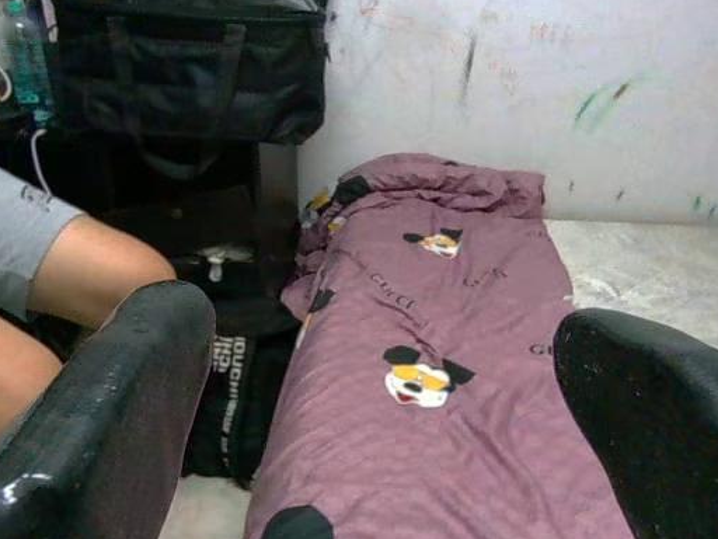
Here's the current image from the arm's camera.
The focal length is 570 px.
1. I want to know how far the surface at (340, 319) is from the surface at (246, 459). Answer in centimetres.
Estimated: 41.7 cm.
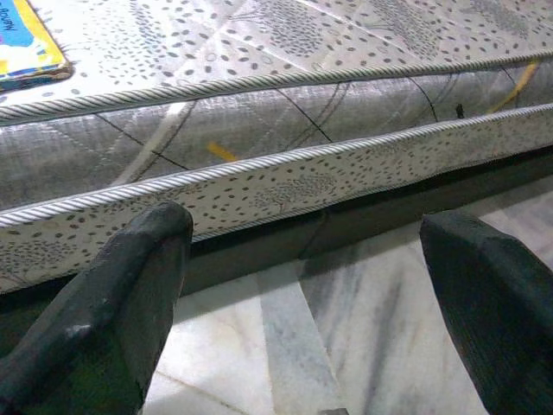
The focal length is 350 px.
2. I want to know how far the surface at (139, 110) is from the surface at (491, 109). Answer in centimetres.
Estimated: 42.0 cm.
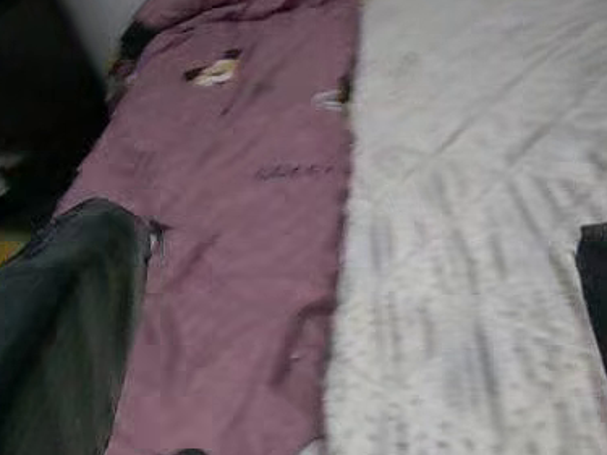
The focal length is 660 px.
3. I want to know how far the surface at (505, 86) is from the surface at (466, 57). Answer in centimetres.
Estimated: 12.4 cm.
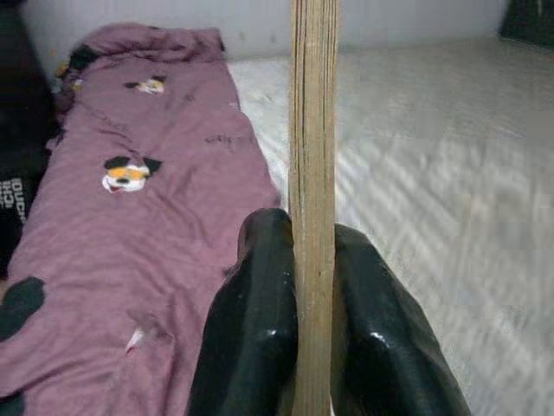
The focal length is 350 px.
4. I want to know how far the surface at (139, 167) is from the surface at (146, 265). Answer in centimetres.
Estimated: 28.1 cm.
